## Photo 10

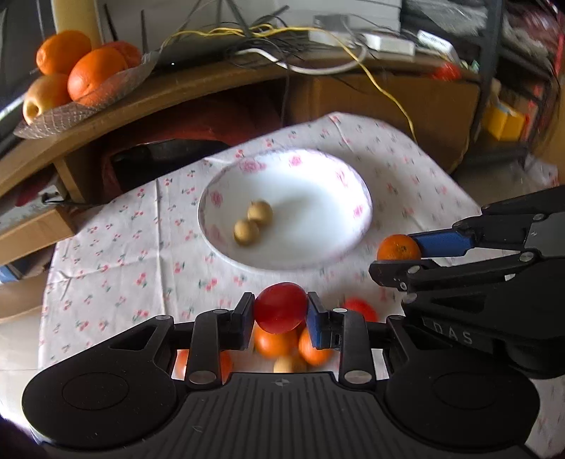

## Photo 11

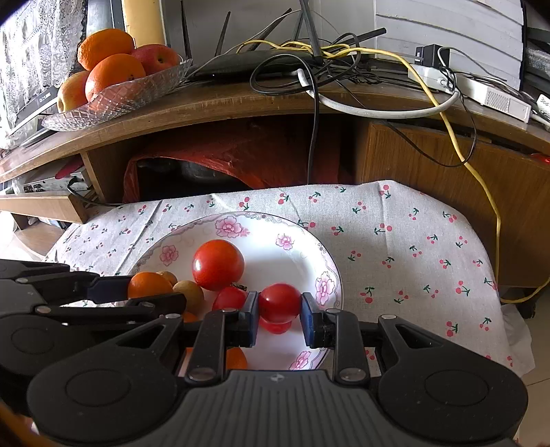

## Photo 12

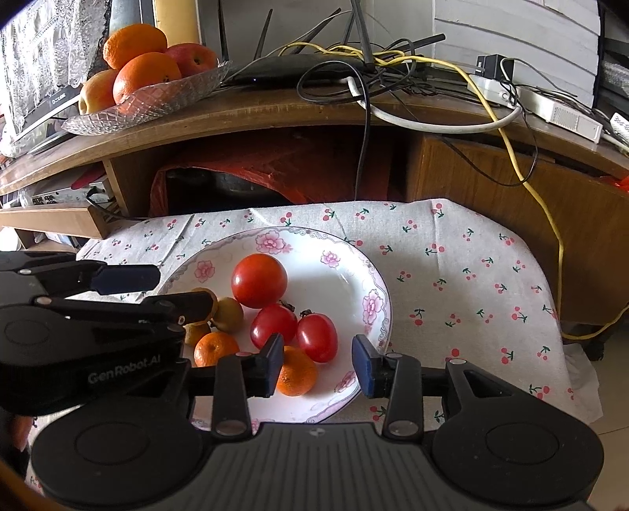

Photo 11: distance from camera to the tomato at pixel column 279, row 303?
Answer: 13 cm
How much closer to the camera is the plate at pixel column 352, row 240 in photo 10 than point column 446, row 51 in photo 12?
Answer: 16 cm
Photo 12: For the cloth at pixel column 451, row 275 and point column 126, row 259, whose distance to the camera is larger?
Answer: Point column 126, row 259
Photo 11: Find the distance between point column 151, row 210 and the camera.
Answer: 32 cm
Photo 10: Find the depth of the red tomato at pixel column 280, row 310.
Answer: 14 cm
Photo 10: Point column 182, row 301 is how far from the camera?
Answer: 24 cm
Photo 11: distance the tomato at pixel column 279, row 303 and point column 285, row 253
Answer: 10 cm
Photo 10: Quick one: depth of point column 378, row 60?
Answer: 35 cm
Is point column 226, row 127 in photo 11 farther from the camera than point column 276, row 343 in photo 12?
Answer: Yes
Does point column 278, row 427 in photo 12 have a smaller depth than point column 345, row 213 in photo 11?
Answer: Yes
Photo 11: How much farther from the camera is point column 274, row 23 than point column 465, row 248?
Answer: 20 cm
